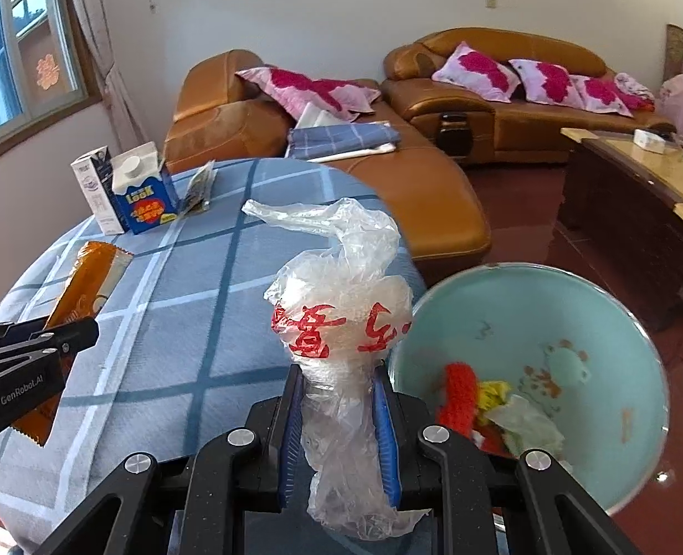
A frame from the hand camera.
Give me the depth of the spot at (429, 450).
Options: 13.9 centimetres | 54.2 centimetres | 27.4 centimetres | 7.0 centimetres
7.0 centimetres
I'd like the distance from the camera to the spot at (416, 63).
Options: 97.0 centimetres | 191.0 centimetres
191.0 centimetres
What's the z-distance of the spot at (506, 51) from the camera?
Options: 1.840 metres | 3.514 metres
1.840 metres
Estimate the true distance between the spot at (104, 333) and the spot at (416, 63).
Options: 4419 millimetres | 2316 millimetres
2316 millimetres
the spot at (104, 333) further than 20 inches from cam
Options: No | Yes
No
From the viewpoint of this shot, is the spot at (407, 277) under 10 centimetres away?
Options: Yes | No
No
